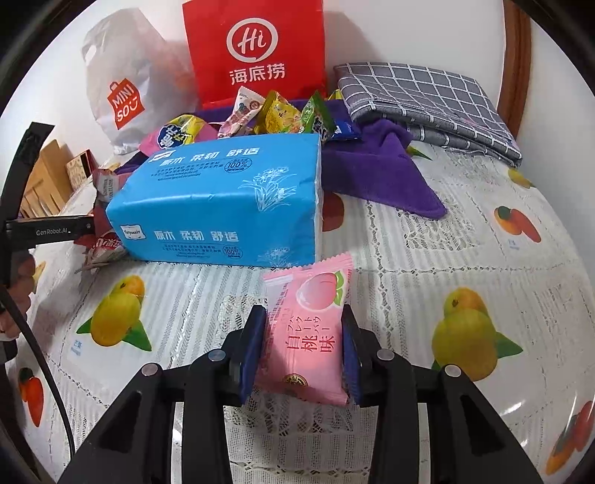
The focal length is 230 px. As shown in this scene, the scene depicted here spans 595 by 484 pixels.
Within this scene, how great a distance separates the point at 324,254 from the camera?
0.513 ft

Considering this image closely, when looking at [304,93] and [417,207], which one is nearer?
[417,207]

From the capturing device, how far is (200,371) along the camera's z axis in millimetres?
64

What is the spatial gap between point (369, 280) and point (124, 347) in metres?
0.172

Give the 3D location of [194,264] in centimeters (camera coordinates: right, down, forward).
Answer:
(-7.9, 0.8, 15.5)

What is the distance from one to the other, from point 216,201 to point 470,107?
0.490m

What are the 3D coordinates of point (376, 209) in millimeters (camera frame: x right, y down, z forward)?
(63, -37, 185)

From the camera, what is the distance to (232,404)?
62mm

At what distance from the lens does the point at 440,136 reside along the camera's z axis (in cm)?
25.8

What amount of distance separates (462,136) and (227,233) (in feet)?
1.143

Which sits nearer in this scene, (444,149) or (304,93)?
(444,149)

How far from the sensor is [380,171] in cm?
17.4

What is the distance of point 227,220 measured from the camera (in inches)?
4.79

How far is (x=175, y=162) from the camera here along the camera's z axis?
13.8 centimetres

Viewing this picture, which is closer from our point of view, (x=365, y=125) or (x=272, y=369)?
(x=272, y=369)

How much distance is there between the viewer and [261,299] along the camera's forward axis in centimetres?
13.6

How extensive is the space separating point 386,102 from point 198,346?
0.339 metres

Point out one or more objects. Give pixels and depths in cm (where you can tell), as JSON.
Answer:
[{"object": "red paper bag", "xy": [257, 51]}, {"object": "pink peach snack packet", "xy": [308, 331], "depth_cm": 9.8}, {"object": "purple towel", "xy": [379, 167], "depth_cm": 17.3}, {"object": "white MINISO bag", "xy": [119, 93]}, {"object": "blue tissue pack", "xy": [222, 201], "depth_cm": 11.3}, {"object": "folded grey checked cloth", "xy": [427, 104], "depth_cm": 26.7}]
